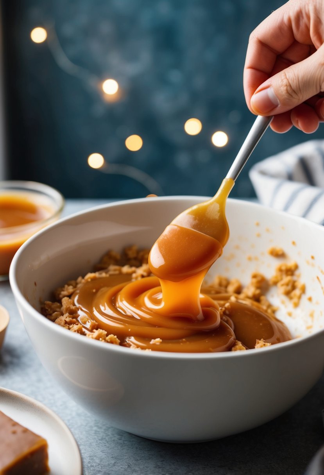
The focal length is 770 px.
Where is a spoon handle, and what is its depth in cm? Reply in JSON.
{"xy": [249, 145], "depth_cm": 46.2}
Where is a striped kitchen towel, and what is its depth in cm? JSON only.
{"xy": [293, 181], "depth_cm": 63.5}
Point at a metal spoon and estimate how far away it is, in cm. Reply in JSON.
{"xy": [215, 206], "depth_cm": 46.5}
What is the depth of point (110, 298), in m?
0.47
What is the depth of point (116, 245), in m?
0.53
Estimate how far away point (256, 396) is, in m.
0.37
